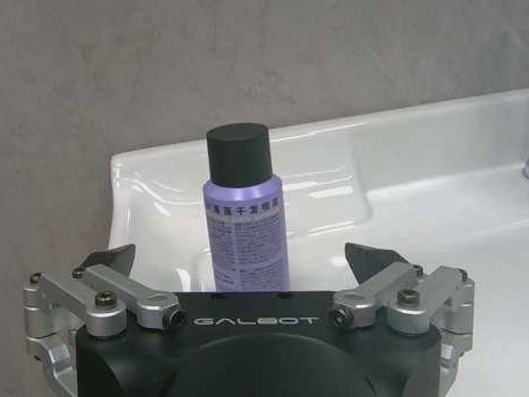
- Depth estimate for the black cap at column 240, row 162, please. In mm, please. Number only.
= 223
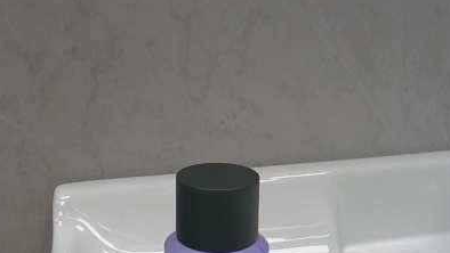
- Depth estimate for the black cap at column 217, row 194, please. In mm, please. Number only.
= 172
